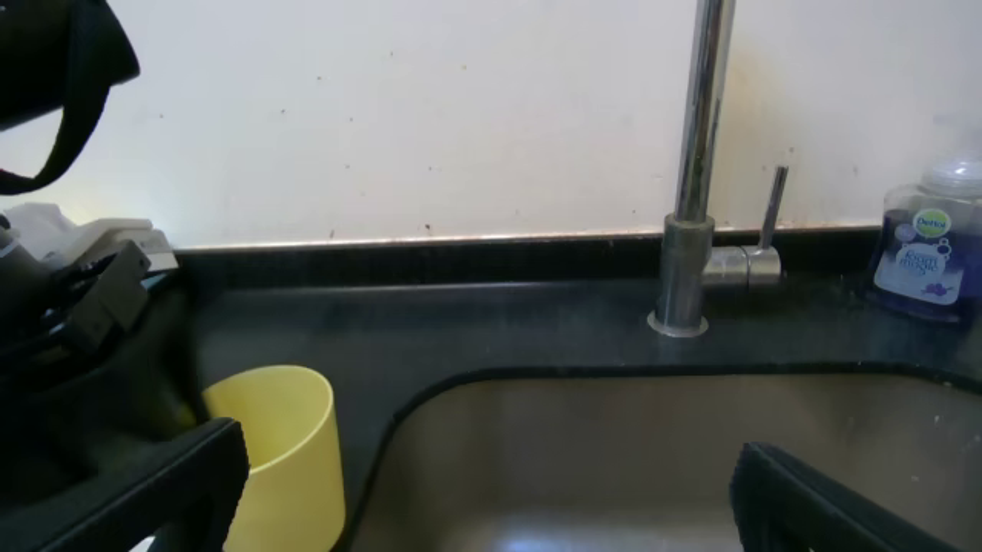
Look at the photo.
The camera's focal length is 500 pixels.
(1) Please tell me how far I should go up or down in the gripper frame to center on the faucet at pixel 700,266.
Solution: 4.0 in down
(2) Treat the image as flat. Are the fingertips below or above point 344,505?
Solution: above
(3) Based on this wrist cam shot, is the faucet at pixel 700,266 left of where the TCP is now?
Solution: no
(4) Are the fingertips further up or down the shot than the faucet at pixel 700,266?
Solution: down
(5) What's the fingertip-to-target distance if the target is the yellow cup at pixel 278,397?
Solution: 7.9 in
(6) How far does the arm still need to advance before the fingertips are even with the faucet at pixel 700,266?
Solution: 11.0 in
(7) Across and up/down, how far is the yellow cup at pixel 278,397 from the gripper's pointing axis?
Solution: 4.5 in left, 4.1 in down
